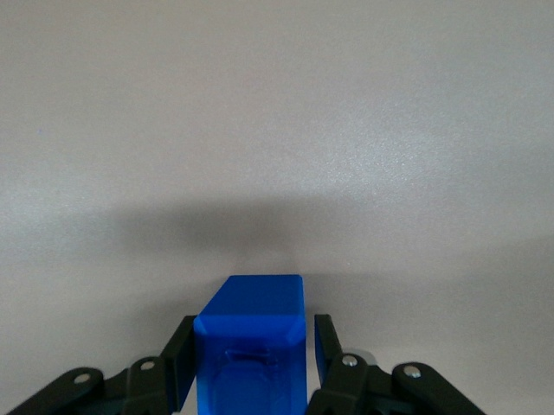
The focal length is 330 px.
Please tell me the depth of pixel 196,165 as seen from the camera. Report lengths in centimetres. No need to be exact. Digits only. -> 20
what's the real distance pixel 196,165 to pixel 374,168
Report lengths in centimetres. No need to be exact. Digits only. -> 11
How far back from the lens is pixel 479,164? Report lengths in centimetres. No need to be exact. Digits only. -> 19
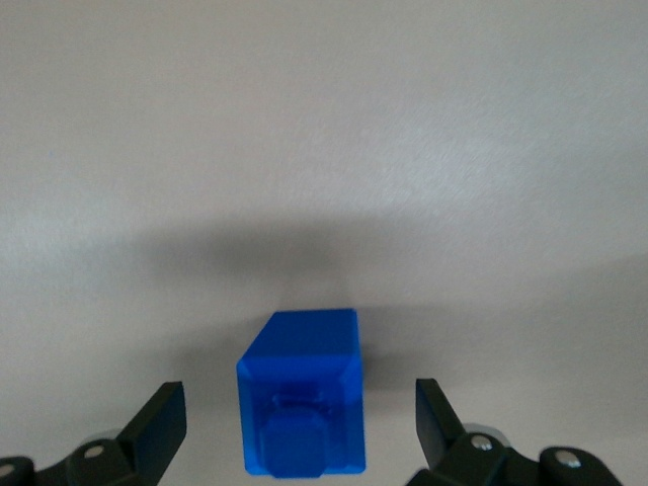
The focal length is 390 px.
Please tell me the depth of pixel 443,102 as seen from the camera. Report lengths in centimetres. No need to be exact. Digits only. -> 20
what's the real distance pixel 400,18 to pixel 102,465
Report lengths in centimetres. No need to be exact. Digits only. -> 21
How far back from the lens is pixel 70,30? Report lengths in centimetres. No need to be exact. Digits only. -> 20
